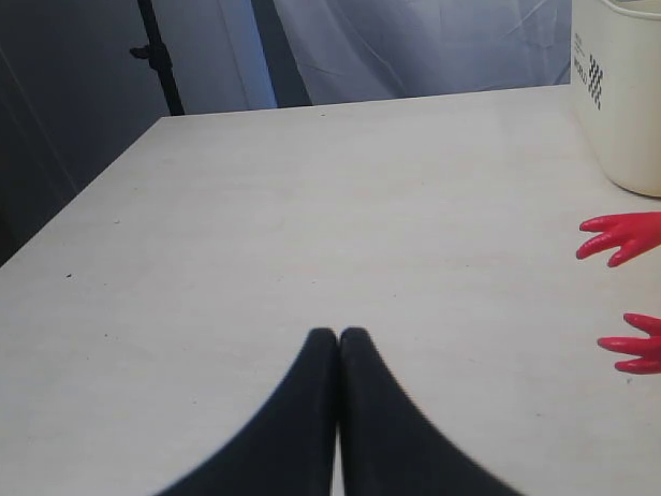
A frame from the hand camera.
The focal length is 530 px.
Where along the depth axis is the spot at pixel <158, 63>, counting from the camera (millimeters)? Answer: 784
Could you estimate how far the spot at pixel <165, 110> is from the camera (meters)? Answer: 0.961
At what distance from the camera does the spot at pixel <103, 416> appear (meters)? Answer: 0.338
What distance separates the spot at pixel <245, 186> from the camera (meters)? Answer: 0.546
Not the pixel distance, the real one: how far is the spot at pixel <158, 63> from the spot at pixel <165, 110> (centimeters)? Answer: 18.3
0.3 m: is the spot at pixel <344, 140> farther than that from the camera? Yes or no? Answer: Yes.
